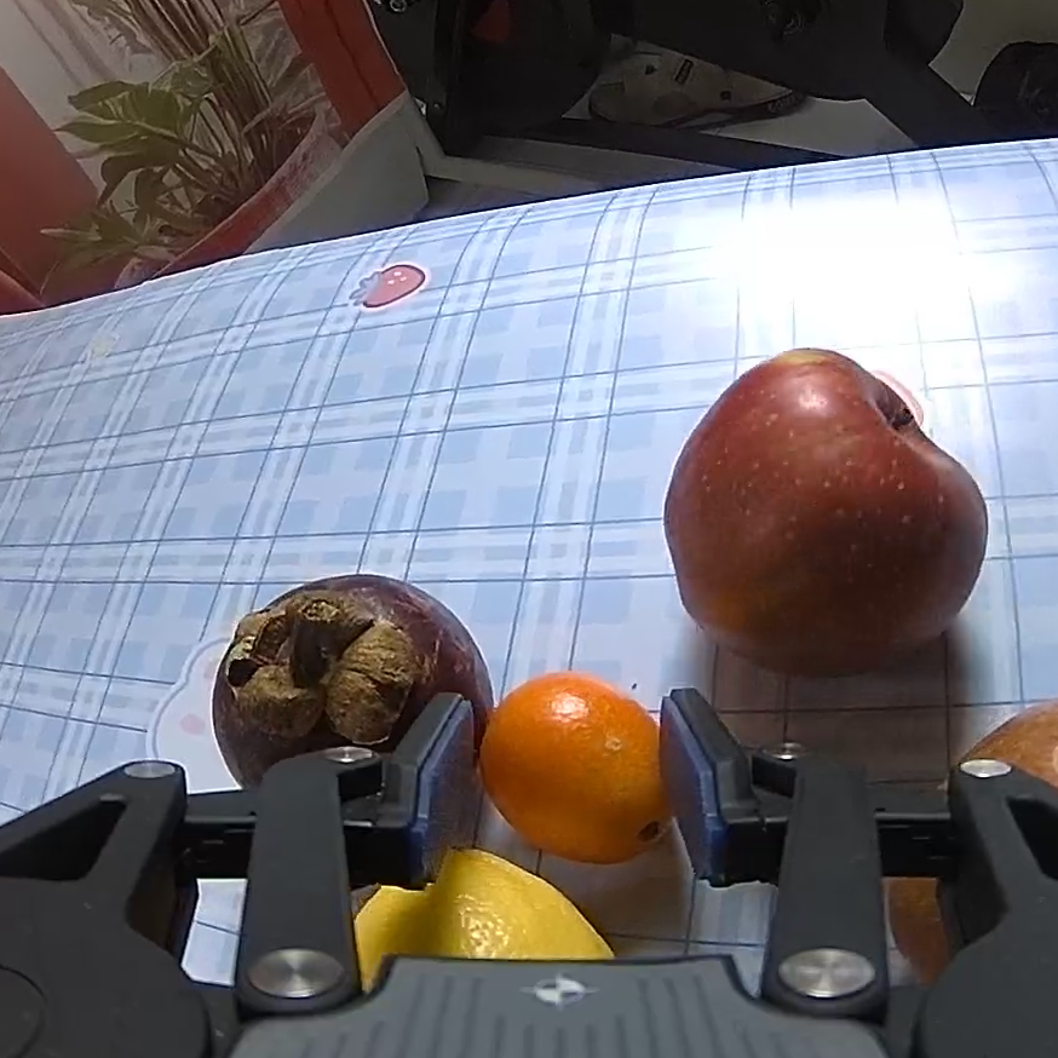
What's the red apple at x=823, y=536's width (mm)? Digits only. 62
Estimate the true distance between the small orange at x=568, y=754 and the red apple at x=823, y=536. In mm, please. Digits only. 58
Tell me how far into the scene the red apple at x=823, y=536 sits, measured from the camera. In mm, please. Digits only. 154
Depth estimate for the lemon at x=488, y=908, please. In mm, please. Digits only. 140
